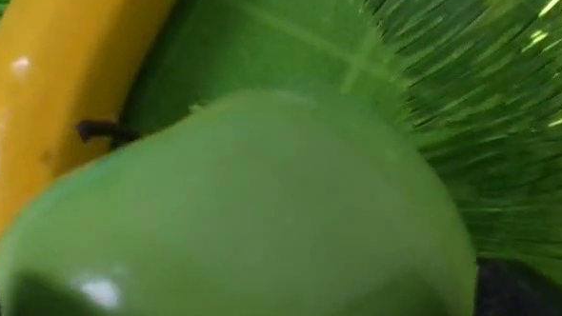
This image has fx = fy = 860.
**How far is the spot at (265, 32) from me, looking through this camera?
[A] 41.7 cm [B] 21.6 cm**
B

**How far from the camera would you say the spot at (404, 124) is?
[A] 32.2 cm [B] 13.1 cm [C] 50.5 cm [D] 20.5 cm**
D

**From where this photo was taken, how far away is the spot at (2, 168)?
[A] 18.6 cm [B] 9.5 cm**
A

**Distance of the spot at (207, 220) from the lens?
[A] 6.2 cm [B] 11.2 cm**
B

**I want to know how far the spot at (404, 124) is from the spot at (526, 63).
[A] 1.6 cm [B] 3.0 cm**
B

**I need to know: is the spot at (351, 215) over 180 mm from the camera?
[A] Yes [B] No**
B

